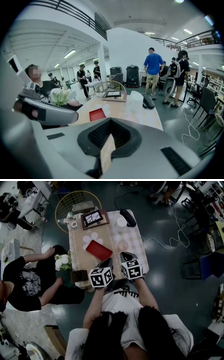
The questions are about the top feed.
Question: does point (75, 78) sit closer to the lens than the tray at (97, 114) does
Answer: No.

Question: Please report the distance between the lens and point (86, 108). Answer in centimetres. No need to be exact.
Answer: Approximately 42 cm.

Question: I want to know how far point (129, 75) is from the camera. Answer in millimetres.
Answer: Approximately 2405 mm.

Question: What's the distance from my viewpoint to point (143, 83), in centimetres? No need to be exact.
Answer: Approximately 274 cm.

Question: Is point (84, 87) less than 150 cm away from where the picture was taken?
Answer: No.

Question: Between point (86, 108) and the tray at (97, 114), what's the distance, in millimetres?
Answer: Approximately 139 mm.

